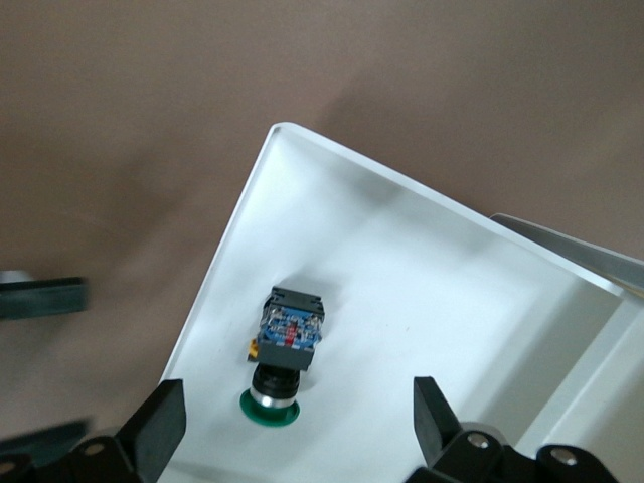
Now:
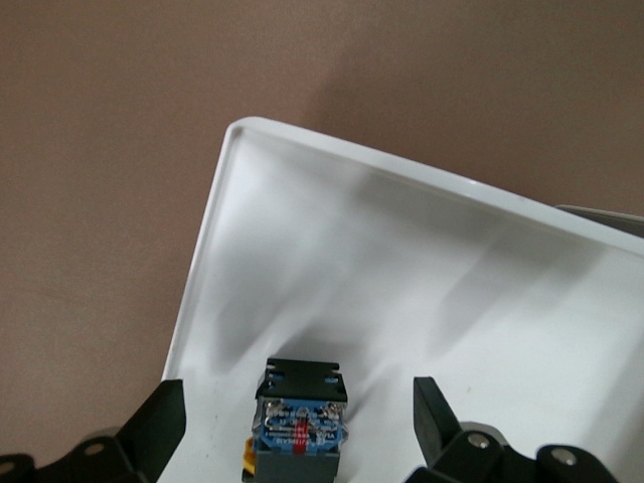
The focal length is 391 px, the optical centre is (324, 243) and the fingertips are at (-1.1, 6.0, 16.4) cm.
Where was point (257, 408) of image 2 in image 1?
[265, 312]
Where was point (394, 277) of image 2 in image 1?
[369, 243]
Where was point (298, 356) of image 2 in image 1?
[294, 288]
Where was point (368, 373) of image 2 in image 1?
[340, 307]
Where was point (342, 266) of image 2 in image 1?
[335, 232]
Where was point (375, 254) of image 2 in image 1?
[360, 227]
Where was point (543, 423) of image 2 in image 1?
[459, 358]
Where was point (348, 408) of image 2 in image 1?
[324, 325]
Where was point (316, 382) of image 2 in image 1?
[305, 302]
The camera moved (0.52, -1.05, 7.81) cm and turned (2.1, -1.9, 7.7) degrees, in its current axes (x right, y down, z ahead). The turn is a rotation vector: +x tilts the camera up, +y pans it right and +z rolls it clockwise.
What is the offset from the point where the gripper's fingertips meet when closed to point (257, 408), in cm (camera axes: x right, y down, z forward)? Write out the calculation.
In image 1: (265, 312)
Lens distortion: small
With the camera's turn undone = (265, 312) rotated by (-2.1, 1.9, -7.7) degrees = (289, 333)
Shift in y = 333 - 408 = -75 px
Pixels from centre = 333 - 243 = 90 px
Depth = (focal length * move down - pixels from centre * move ahead) / shift = (391 * (-1.05) - 90 * 7.81) / (-75) = (-410.55 - 702.9) / (-75) = -1113.45 / (-75) = 14.8 cm
Right of the camera = (x - centre x) * depth / focal length = (257 - 324) * 14.8 / 391 = -2.5 cm
Down from the camera = (y - centre y) * depth / focal length = (408 - 243) * 14.8 / 391 = 6.2 cm
Offset = (right, down, depth) - fingertips = (-2.5, 6.2, 14.8) - (-1.1, 6.0, 16.4) = (-1.4, 0.2, -1.6) cm
Between the fingers? yes
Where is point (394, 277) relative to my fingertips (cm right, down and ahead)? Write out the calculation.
In image 1: (369, 243)
Lens distortion: small
With the camera's turn undone = (369, 243) rotated by (-2.1, 1.9, -7.7) degrees = (383, 250)
Shift in y = 250 - 277 = -27 px
Pixels from centre = 250 - 243 = 7 px
Depth = (focal length * move down - pixels from centre * move ahead) / shift = (391 * (-1.05) - 7 * 7.81) / (-27) = (-410.55 - 54.67) / (-27) = -465.22 / (-27) = 17.2 cm
Right of the camera = (x - centre x) * depth / focal length = (394 - 324) * 17.2 / 391 = 3.1 cm
Down from the camera = (y - centre y) * depth / focal length = (277 - 243) * 17.2 / 391 = 1.5 cm
Offset = (right, down, depth) - fingertips = (3.1, 1.5, 17.2) - (-1.1, 6.0, 16.4) = (4.2, -4.5, 0.8) cm
Between the fingers? no
